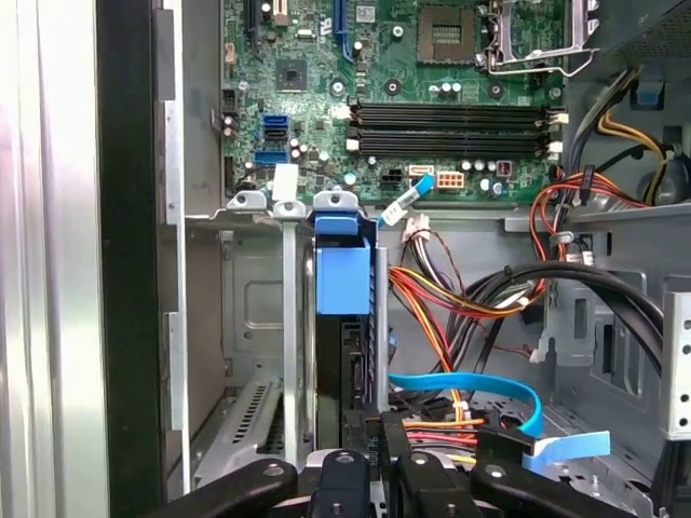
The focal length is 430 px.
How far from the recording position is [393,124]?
0.30 m

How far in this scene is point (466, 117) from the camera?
0.981 feet

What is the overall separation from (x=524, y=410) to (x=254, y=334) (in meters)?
0.20

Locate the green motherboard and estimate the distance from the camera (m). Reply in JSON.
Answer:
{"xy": [432, 65], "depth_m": 0.303}

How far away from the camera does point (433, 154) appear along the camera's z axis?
0.984 feet

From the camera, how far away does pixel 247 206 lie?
164 millimetres

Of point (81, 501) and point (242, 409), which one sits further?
point (81, 501)

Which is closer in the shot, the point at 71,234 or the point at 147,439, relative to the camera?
the point at 147,439

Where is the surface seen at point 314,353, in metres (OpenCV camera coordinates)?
(-0.013, 0.036, 0.174)

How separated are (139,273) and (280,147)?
17.5cm

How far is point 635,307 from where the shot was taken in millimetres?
219

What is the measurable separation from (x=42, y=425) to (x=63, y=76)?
0.866ft

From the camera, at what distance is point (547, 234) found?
1.032 feet

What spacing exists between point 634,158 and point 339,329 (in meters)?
0.29

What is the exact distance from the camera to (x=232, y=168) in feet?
0.98

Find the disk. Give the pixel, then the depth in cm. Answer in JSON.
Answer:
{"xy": [343, 275], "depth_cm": 16.8}

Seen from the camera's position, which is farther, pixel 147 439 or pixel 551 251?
pixel 551 251

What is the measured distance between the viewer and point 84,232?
12.51 inches

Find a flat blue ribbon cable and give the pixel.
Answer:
(464, 382)

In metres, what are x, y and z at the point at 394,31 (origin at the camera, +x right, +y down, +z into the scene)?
(0.034, -0.163, 0.297)
